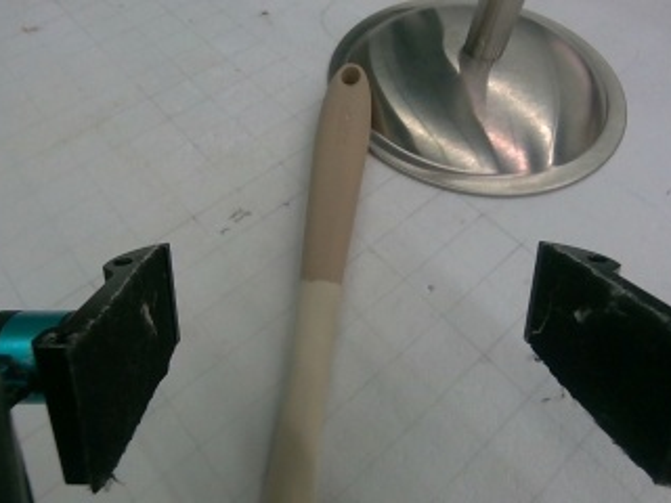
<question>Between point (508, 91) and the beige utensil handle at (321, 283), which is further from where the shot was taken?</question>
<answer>point (508, 91)</answer>
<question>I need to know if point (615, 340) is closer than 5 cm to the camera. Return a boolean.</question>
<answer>false</answer>
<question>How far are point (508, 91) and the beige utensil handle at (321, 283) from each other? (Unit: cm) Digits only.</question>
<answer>14.1</answer>
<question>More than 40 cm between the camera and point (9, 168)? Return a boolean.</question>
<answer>false</answer>
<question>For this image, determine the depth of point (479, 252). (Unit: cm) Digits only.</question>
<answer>18.7</answer>
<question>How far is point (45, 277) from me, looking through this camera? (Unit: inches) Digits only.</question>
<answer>6.7</answer>
